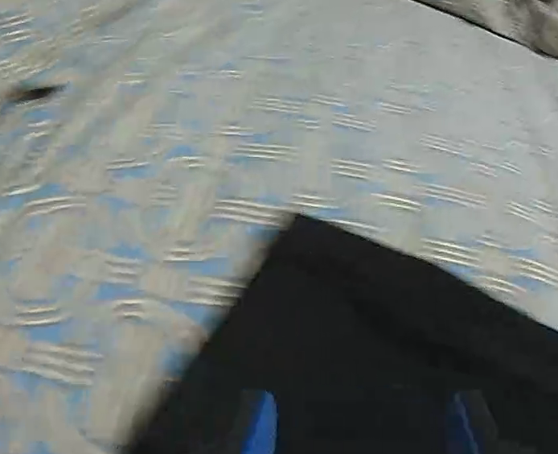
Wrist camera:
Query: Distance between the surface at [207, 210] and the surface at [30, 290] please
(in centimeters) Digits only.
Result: 10.4
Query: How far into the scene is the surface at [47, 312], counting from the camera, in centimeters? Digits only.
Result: 20.8
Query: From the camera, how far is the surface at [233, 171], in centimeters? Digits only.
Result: 29.5
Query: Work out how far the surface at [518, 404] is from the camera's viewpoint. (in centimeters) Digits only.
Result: 21.1
